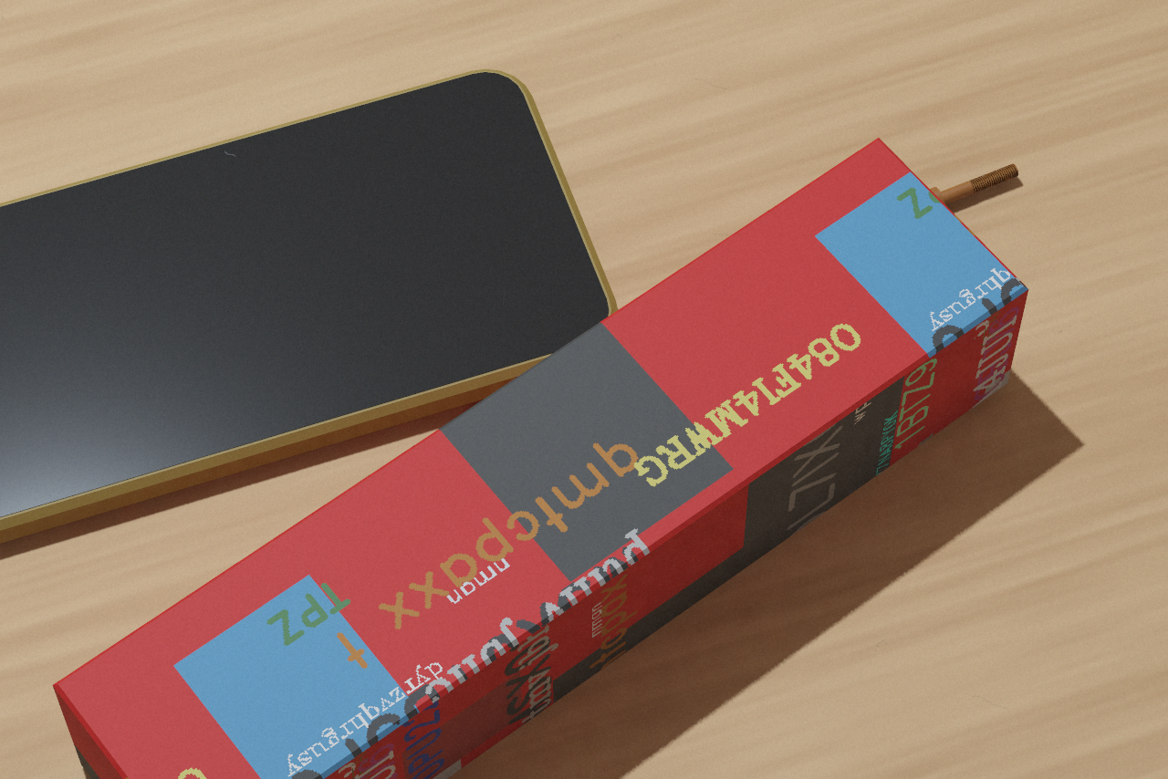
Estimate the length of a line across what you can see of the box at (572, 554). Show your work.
Actual size ≈ 5.7 cm
Edge pixels: (474, 406), (634, 646)
Apparent size = sqrt((634 - 474)^2 + (646 - 406)^2) = 288 px
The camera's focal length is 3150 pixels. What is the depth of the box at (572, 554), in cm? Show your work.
Depth = focal length * actual size / apparent size = 3150 * 5.7 / 288 = 62.3 cm
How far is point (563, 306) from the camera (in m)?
0.643
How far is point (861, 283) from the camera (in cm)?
61.0
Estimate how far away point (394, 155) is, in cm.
66.1
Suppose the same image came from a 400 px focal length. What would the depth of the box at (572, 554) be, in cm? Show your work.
Depth = focal length * actual size / apparent size = 400 * 5.7 / 288 = 7.9 cm
